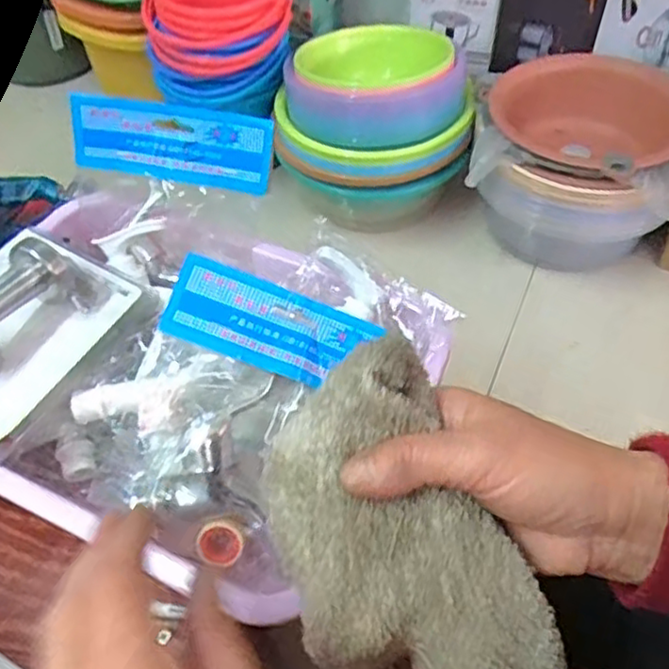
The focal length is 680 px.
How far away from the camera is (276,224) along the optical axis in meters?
1.216

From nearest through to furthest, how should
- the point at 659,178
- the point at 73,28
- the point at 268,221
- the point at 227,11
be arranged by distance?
the point at 659,178 < the point at 227,11 < the point at 268,221 < the point at 73,28

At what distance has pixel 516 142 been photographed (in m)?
1.037

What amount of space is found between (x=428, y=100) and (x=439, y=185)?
0.170 m

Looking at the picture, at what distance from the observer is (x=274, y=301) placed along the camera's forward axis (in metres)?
0.395

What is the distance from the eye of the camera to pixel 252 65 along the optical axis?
1.142 metres

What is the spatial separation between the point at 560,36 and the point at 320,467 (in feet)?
3.796

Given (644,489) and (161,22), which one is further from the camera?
(161,22)

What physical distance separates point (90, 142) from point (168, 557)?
0.284 meters

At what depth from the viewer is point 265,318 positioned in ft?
1.290

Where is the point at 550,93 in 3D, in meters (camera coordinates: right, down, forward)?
(0.376, -0.419, 1.187)

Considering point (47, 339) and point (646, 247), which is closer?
point (47, 339)

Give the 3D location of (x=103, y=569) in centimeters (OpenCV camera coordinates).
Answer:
(-7.7, 7.8, 22.6)

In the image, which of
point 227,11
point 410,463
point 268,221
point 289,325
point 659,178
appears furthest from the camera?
point 268,221

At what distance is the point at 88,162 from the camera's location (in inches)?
18.56

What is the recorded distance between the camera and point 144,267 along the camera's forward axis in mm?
483

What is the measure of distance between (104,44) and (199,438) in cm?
119.1

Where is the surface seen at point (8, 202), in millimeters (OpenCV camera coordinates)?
(-251, -102, 525)

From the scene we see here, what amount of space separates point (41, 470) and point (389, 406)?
26.5 cm

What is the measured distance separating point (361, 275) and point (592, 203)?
731mm

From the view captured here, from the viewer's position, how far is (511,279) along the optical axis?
117.9cm

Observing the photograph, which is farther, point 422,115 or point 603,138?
point 603,138

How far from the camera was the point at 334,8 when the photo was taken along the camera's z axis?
4.511 ft
